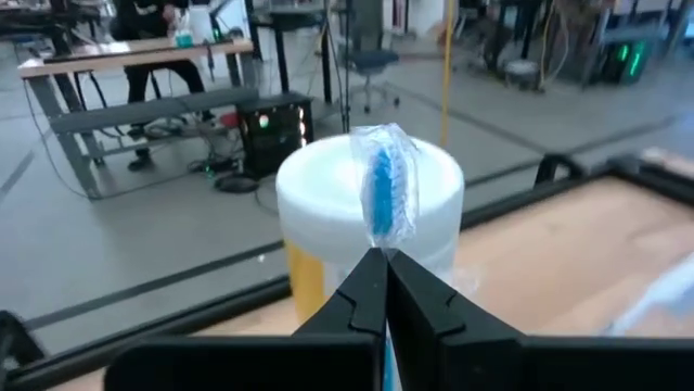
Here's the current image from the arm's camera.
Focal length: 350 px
How far does the camera sit from the spot at pixel 662,282, in feet?

1.3 ft

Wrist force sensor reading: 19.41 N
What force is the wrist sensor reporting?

19.41 N

Which is further off, the spot at pixel 112,80 or the spot at pixel 336,89?

the spot at pixel 336,89

Of the spot at pixel 502,125 and the wrapped toothbrush @ 382,190, which has the smaller depth?

the wrapped toothbrush @ 382,190

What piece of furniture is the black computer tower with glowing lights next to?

A workbench

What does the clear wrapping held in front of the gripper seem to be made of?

Thin plastic

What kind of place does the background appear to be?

A workshop or lab

